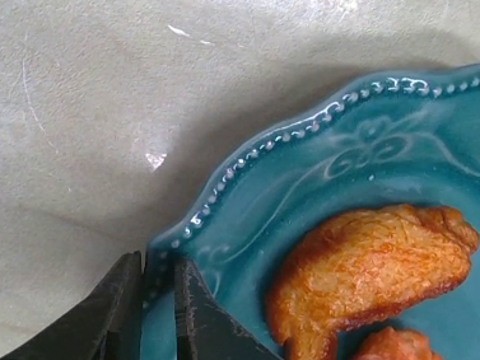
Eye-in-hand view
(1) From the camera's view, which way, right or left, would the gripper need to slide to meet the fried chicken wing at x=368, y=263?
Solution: Right
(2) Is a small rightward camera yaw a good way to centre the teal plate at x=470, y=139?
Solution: Yes
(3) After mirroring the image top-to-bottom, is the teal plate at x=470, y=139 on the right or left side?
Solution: Right
